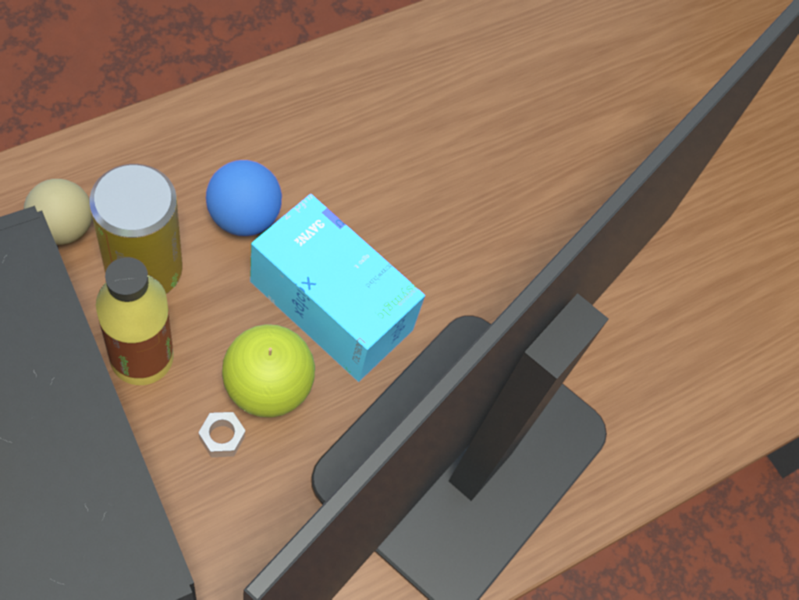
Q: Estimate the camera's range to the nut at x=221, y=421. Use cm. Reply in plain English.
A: Roughly 90.6cm from the viewpoint.
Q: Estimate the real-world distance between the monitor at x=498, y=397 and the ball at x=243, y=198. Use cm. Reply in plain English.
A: Around 32.2cm.
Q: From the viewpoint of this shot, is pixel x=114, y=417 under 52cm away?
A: No
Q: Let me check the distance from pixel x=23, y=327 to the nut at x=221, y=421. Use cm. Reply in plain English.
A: roughly 19.9cm
